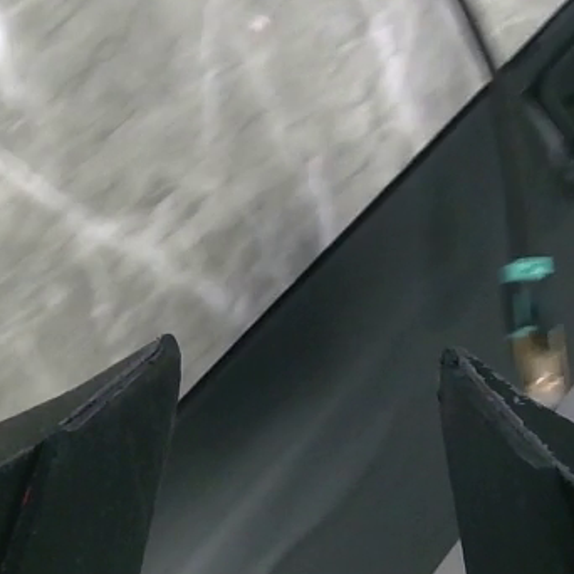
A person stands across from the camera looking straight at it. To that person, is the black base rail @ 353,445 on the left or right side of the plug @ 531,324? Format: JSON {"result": "right"}
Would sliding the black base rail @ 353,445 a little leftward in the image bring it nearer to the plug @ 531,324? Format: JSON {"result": "no"}
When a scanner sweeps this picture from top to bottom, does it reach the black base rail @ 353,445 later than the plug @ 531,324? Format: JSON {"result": "yes"}
